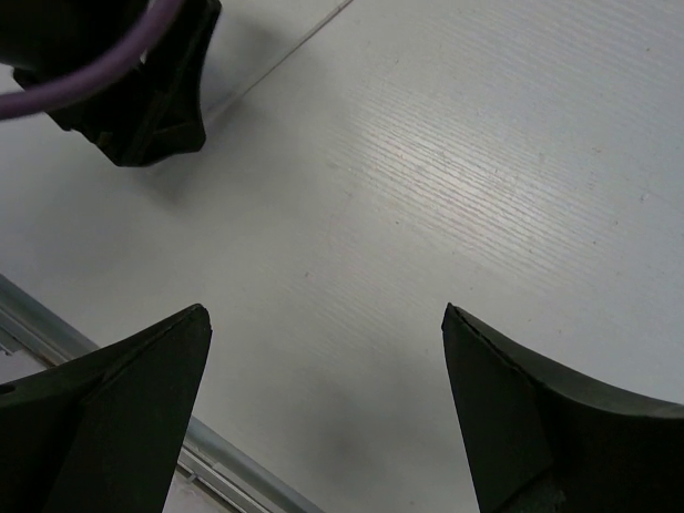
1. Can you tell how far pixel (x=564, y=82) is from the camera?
27.4 centimetres
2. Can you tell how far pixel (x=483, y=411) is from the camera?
10.6 centimetres
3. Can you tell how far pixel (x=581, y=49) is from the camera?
27.3 centimetres
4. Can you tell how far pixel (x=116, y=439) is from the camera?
8.8 centimetres
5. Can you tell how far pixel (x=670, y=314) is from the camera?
25.6 centimetres
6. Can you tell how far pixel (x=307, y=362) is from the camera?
30.0 centimetres
